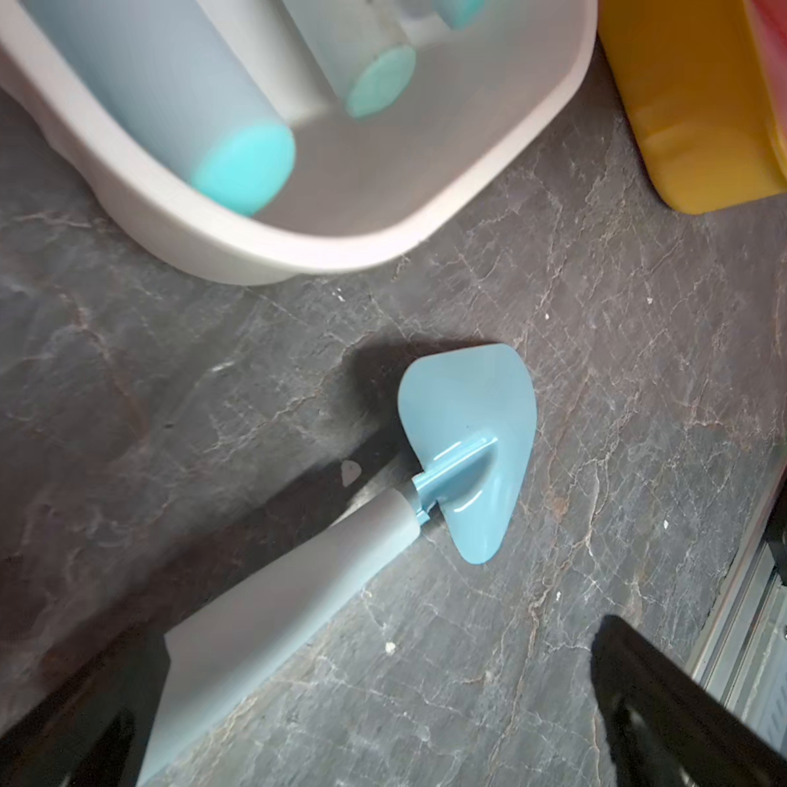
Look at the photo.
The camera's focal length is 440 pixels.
- How far is the yellow box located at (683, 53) displaced sideways from the gripper fingers?
[A] right by 15.2 cm
[B] left by 15.2 cm
- [A] right by 15.2 cm
- Is the yellow box higher or lower than the gripper's aim point in the wrist camera, and by what distance?
[A] down by 12.8 cm
[B] up by 12.8 cm
- [B] up by 12.8 cm
- From this vantage point, how far off is the yellow box?
[A] 21.7 cm
[B] 4.6 cm
[C] 47.2 cm
[D] 10.0 cm
- [A] 21.7 cm
